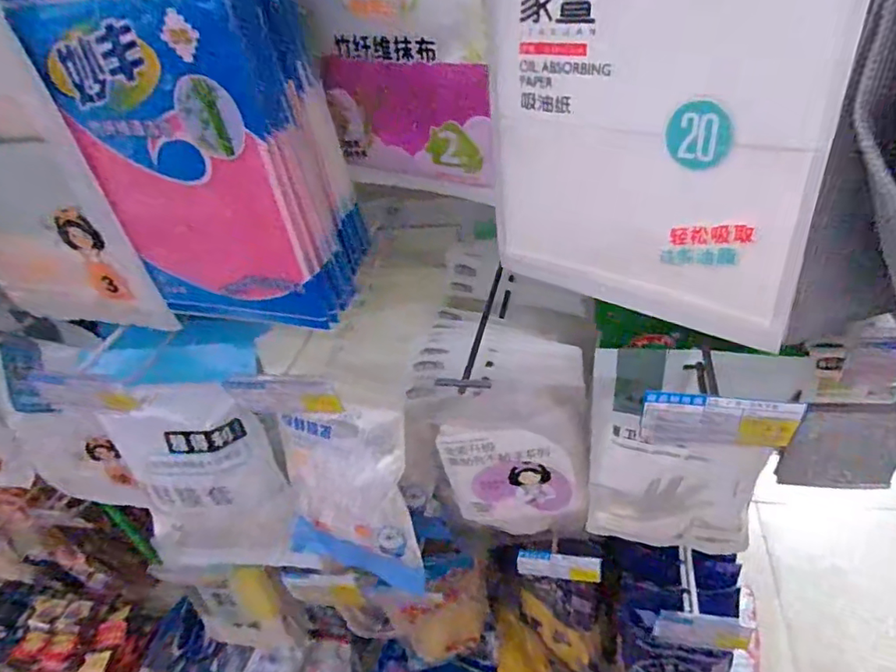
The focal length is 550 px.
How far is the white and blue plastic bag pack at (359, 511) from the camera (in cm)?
59.8
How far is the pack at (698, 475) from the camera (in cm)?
49.9
